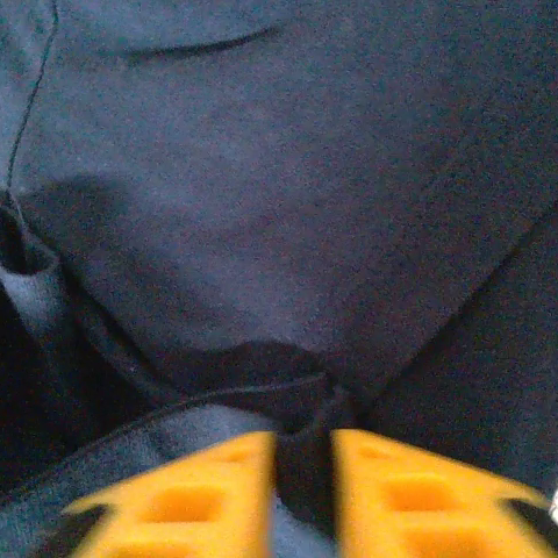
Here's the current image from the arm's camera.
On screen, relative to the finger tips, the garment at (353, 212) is higher.
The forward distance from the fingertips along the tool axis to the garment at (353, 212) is 2.5 cm.
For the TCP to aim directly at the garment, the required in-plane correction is 1.1 cm to the right and 4.3 cm up.
